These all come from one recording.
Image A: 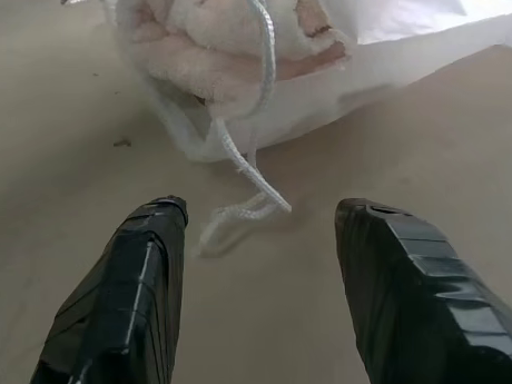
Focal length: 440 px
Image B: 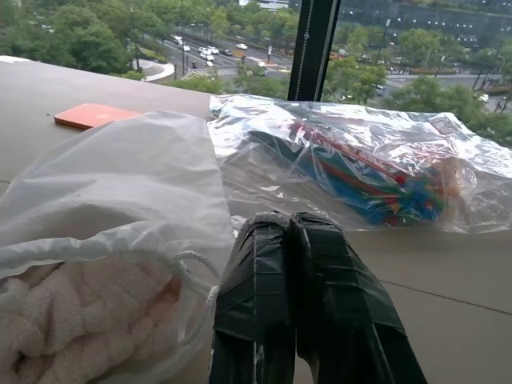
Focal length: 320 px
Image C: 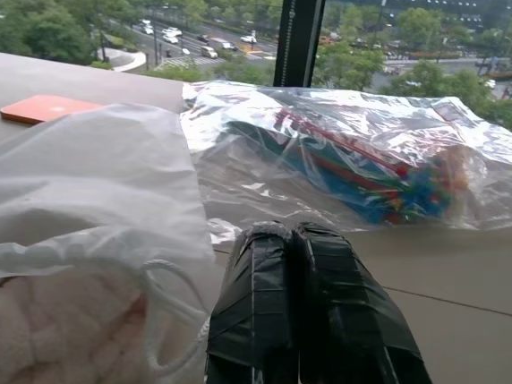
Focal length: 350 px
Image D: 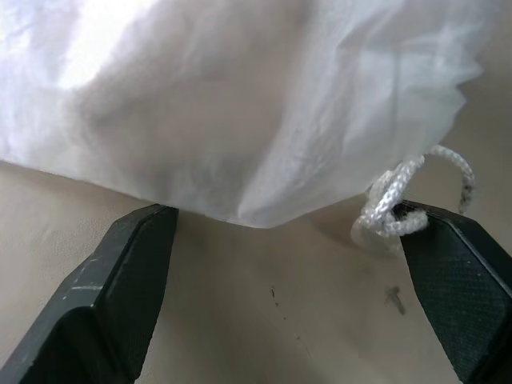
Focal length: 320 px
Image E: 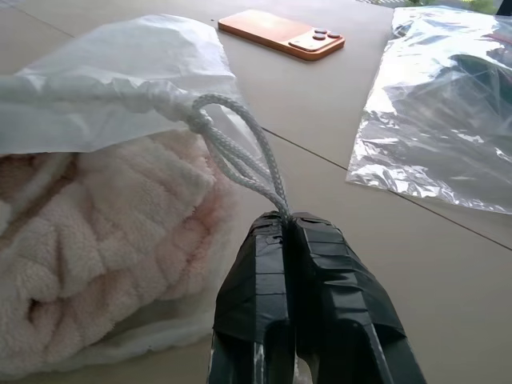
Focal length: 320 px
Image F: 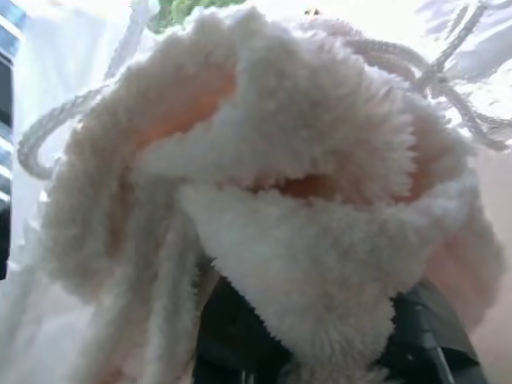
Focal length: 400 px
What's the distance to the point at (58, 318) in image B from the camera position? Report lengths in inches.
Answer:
5.1 inches
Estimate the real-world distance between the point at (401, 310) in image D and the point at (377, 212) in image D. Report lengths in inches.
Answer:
1.6 inches
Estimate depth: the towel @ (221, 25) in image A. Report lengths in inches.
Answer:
6.3 inches
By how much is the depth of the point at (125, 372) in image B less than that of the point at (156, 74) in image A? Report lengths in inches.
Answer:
1.5 inches
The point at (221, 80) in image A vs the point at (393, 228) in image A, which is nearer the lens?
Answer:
The point at (393, 228) in image A
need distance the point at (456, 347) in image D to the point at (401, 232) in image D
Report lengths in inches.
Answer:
1.1 inches
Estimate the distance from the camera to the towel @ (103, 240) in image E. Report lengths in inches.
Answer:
4.3 inches
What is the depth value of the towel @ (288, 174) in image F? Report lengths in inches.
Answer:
2.3 inches
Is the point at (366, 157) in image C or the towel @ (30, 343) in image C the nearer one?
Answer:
The towel @ (30, 343) in image C
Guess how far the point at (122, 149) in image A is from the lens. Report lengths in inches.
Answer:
7.6 inches
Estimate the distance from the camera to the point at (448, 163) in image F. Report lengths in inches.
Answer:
2.4 inches
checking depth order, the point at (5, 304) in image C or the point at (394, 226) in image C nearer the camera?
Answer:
The point at (5, 304) in image C
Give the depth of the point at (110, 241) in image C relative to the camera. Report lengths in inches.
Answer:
5.2 inches
